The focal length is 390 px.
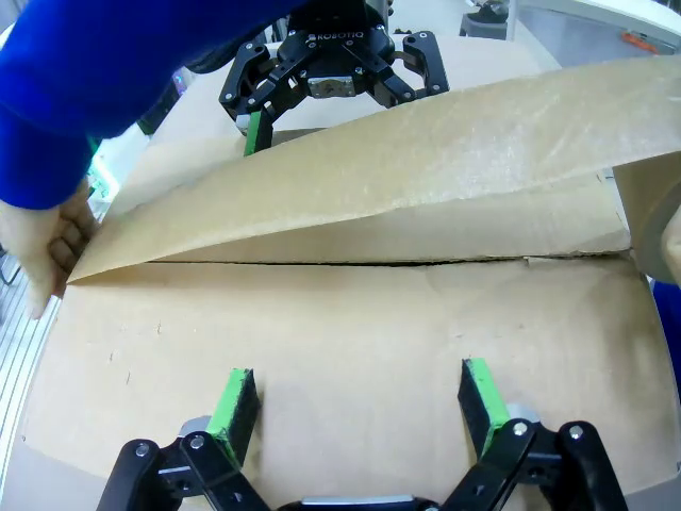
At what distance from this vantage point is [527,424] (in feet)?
0.311

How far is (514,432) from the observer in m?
0.092

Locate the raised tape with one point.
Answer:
(404, 170)

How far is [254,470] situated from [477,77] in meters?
0.568

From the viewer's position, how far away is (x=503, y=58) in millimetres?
546

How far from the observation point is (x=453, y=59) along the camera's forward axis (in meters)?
0.549

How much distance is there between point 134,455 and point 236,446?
0.035 metres

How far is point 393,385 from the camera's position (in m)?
0.160

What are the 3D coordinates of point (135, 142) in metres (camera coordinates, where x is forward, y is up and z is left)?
(0.614, 0.226, 0.379)

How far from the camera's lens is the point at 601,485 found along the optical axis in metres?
0.066

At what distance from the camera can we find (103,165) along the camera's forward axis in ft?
1.911

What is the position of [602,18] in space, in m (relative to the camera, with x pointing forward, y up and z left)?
(0.892, 0.842, -0.893)

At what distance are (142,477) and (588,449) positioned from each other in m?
0.117

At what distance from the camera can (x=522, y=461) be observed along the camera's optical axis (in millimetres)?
86

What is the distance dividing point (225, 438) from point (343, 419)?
6.4 cm
